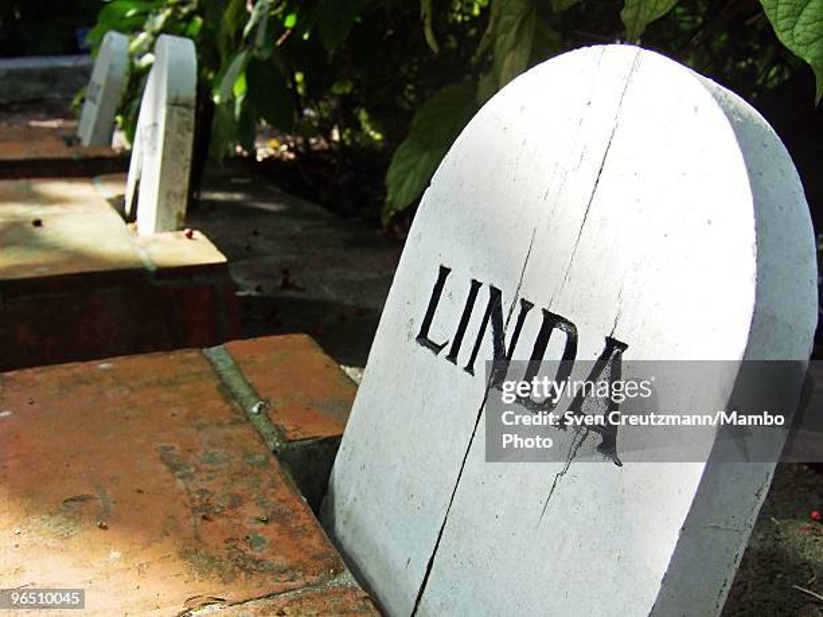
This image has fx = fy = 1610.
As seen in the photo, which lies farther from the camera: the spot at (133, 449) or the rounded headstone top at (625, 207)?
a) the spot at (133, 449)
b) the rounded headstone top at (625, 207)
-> a) the spot at (133, 449)
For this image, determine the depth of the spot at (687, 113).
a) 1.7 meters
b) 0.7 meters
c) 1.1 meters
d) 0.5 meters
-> c) 1.1 meters
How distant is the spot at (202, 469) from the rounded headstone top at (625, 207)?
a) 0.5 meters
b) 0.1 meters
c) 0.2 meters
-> a) 0.5 meters
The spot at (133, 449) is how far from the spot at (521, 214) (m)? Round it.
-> 0.4 meters
